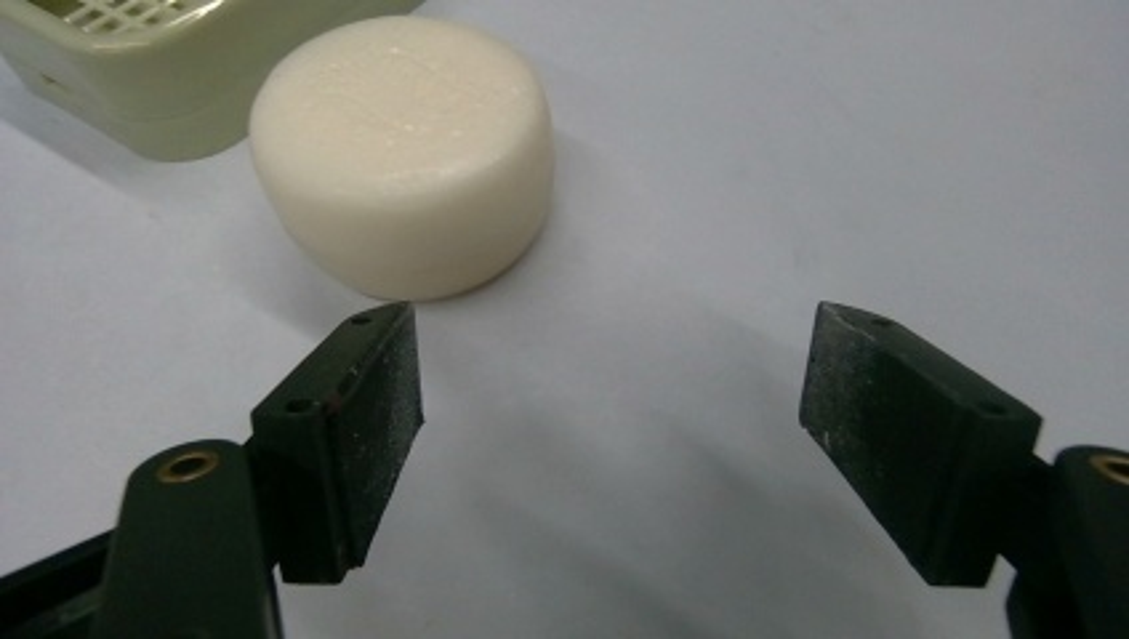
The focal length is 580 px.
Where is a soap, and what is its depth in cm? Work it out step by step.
Position in the image: (406, 147)
Endpoints: (280, 220), (542, 89)
Size in the image = √((542 − 280)² + (220 − 89)²) = 293 px
True size ≈ 6.2 cm
Depth = focal length × true size / size in the image = 580 × 6.2 / 293 = 12.3 cm
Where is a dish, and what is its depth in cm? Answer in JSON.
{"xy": [107, 54], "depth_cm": 13.6}
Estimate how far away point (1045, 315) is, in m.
0.142
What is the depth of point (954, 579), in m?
0.068
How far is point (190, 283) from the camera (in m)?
0.142
